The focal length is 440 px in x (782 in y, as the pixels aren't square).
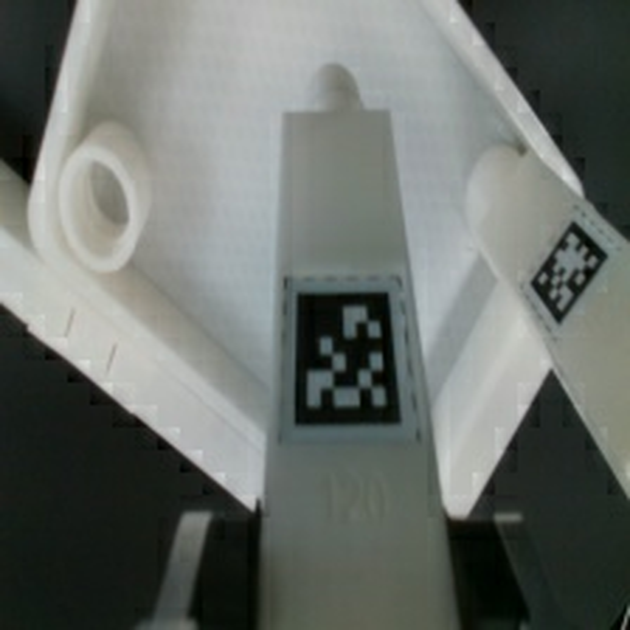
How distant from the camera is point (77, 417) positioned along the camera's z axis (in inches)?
9.80

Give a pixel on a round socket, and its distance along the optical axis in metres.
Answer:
(105,198), 0.216 metres

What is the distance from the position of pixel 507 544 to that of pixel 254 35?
174 millimetres

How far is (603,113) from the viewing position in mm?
229

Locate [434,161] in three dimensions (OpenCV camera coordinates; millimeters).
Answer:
(59, -43, 227)

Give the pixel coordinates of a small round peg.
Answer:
(341, 91)

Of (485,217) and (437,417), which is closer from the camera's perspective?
(485,217)

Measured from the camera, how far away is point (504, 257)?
0.641ft

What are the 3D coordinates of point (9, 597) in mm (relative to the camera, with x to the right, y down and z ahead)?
(-193, 101, 276)

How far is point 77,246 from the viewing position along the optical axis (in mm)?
198

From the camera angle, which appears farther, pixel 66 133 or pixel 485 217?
pixel 485 217

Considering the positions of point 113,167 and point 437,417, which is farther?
point 437,417

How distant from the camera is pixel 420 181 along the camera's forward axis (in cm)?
22.9

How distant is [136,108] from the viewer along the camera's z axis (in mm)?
210

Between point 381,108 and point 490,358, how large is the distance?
9.6cm

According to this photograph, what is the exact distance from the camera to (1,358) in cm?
23.7

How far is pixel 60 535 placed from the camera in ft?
0.877

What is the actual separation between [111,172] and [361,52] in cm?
12.4

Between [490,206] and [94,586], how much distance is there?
0.264m
